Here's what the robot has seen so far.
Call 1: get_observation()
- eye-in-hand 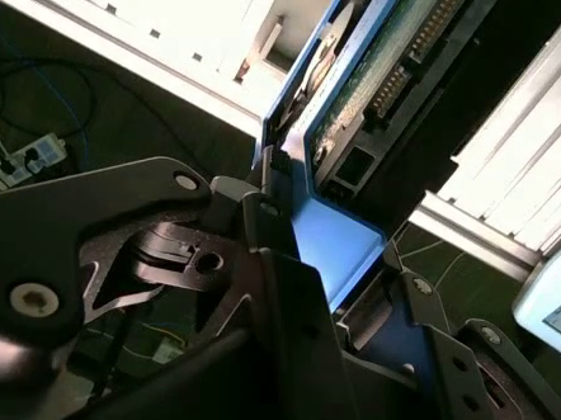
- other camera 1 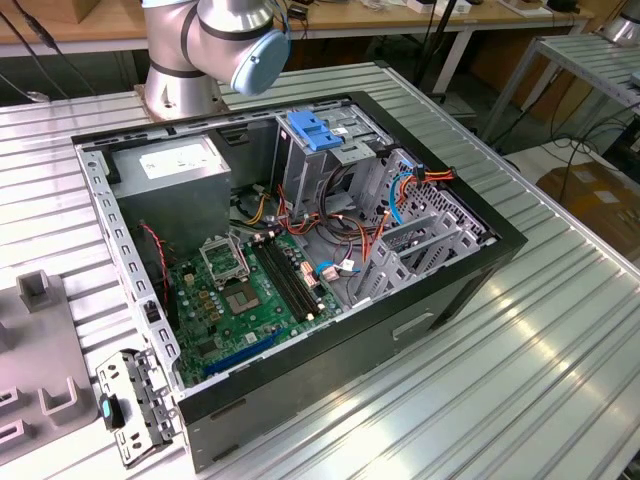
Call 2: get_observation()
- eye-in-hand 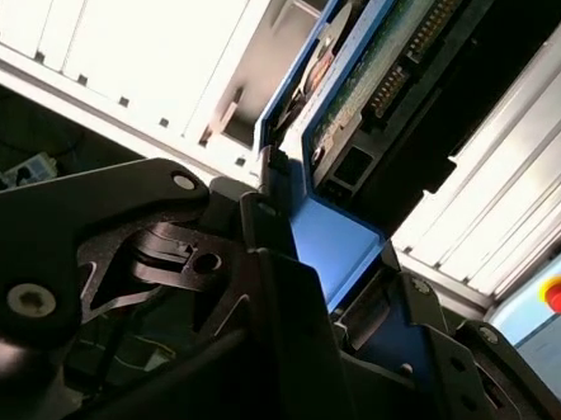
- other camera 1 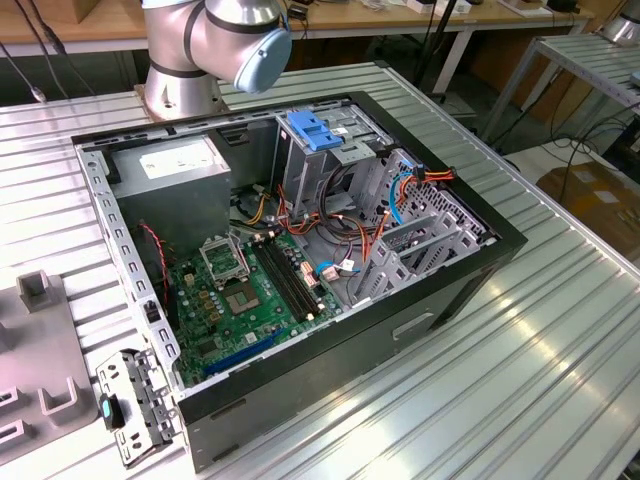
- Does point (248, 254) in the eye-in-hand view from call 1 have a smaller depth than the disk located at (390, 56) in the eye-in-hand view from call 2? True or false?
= true
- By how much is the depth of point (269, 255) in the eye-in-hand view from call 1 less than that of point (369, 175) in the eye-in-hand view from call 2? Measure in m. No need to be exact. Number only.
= 0.03
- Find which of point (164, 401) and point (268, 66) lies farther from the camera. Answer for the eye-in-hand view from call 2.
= point (268, 66)
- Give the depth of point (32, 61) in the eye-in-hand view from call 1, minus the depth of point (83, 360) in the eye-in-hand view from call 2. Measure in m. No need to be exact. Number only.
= -0.40
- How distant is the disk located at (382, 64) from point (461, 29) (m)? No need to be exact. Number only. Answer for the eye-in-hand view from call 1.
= 0.02
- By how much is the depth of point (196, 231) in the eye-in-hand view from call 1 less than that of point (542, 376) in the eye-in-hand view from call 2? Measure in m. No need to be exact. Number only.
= 0.46
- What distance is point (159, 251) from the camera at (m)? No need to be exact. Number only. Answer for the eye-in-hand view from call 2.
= 0.11
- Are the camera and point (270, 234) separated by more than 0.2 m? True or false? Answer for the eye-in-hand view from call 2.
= false
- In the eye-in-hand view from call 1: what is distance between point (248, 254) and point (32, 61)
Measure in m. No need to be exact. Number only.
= 1.39
